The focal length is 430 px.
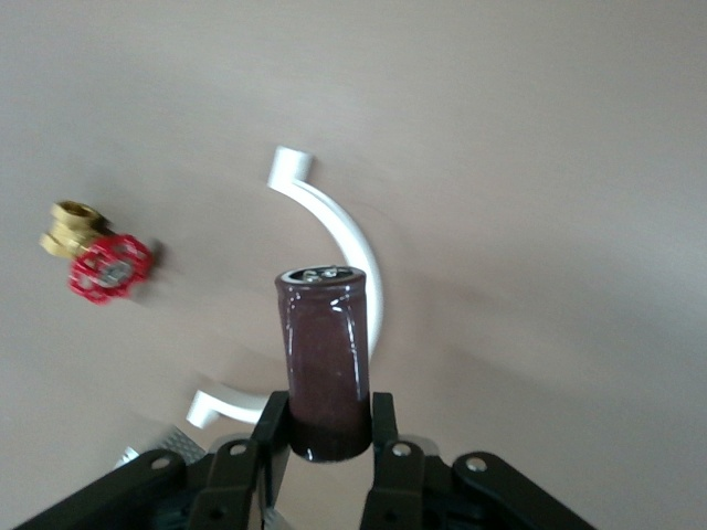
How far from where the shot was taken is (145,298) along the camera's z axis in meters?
0.312

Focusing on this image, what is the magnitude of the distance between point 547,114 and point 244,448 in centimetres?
22.8

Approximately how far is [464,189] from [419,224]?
34 millimetres

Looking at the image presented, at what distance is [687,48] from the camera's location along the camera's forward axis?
8.64 inches

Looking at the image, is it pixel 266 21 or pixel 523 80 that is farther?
pixel 266 21

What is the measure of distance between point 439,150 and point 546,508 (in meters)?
0.202

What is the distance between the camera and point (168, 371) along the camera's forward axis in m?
0.320

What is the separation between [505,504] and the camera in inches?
3.71

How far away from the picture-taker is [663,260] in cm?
23.9

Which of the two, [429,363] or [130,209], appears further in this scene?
[130,209]

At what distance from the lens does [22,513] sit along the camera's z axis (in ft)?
1.231

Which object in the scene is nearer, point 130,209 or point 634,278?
point 634,278

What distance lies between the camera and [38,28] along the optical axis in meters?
0.291

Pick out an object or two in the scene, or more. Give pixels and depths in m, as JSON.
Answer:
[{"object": "red-handled brass valve", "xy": [97, 253], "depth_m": 0.267}, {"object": "electrolytic capacitor", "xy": [325, 364], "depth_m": 0.137}]

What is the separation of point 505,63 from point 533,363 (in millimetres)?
178

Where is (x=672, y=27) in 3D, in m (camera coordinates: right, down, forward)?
(0.162, -0.125, 0.219)

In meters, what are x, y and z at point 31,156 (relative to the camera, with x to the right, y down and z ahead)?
(-0.238, -0.083, 0.310)

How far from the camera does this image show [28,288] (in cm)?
33.2
